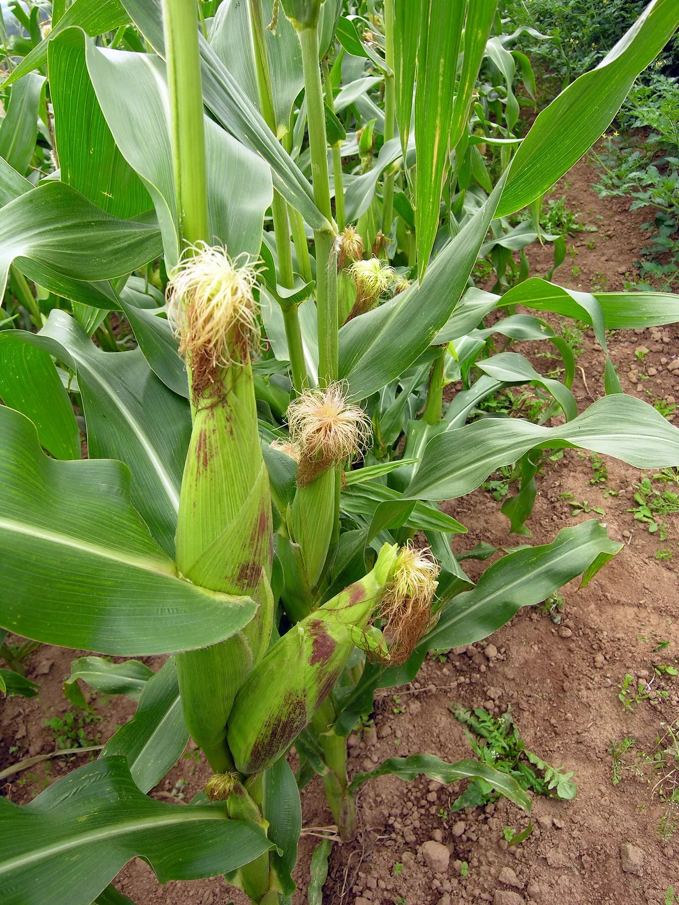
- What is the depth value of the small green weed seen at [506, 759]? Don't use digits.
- Eighty-seven centimetres
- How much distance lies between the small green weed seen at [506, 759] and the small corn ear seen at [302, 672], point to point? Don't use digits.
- Forty-nine centimetres
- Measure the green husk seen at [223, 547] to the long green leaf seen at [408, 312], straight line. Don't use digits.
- Twenty-eight centimetres
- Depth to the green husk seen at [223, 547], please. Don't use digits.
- Forty-two centimetres
